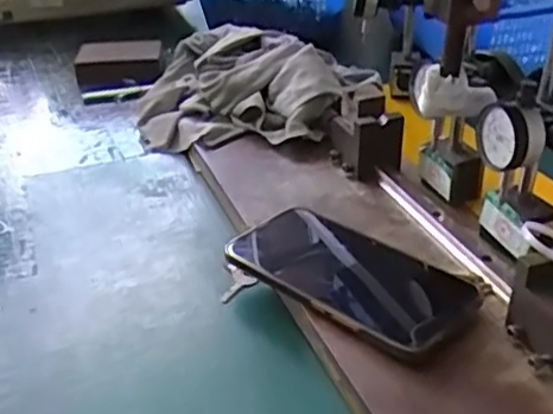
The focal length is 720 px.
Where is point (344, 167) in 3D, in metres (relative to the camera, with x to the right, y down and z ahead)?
(0.056, -0.032, 0.590)

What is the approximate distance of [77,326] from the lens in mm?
475

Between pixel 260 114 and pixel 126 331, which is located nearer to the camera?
pixel 126 331

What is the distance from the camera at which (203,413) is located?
41.6cm

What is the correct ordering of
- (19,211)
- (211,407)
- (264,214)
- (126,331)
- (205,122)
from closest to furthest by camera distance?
(211,407) → (126,331) → (264,214) → (19,211) → (205,122)

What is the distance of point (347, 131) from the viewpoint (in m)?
0.583

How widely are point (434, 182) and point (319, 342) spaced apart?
0.186m

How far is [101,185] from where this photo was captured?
25.00 inches

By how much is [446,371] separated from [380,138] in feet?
0.751

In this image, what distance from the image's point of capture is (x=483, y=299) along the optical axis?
0.436 m

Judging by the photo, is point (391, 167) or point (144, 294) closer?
point (144, 294)

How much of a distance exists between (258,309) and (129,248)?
128 mm

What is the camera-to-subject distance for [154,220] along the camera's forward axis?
584mm

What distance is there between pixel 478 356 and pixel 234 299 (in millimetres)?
169

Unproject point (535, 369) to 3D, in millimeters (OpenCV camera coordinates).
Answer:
(142, 89, 393)

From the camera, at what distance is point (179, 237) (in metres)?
0.560

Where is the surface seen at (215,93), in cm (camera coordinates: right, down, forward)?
(-5.8, -10.8, 68.1)

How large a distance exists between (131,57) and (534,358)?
65.4 cm

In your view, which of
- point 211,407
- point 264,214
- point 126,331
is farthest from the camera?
point 264,214

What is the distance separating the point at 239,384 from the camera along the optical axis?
17.04 inches

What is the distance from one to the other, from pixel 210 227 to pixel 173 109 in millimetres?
167

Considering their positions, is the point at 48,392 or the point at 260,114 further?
the point at 260,114

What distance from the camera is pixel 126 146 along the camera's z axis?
0.695 m
